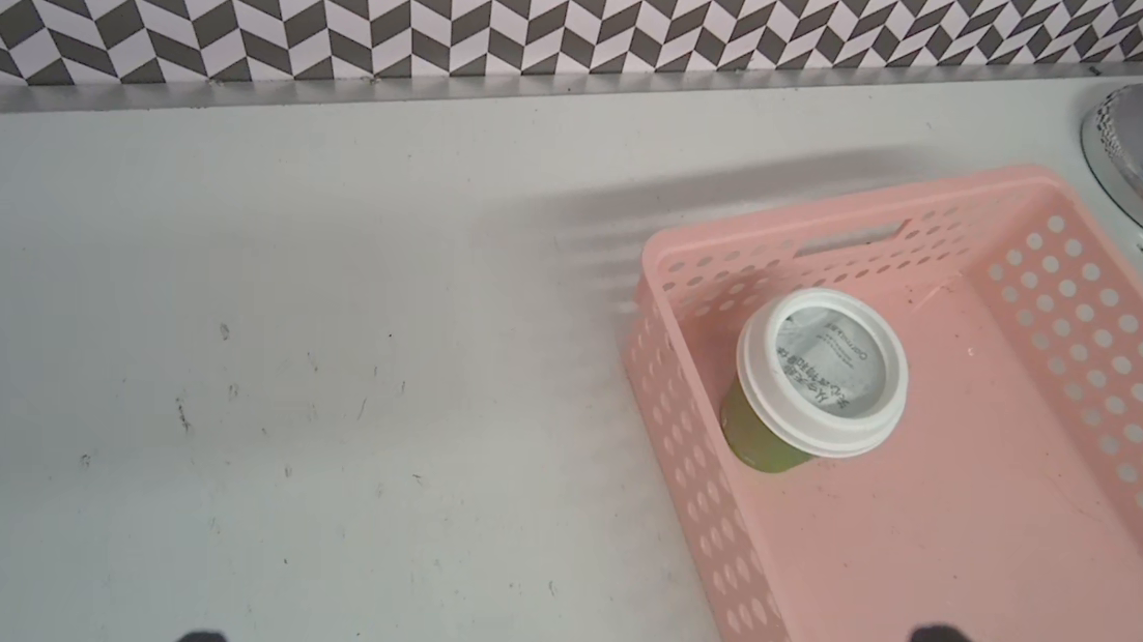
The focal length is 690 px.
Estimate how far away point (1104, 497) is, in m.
0.375
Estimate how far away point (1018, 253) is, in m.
0.406
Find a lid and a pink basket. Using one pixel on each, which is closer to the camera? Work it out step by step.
Lid: at (823, 369), depth ≈ 31.0 cm
Pink basket: at (1072, 511), depth ≈ 36.9 cm
Compare the depths: 31.0 < 36.9
Closer: lid
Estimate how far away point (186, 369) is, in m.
0.339
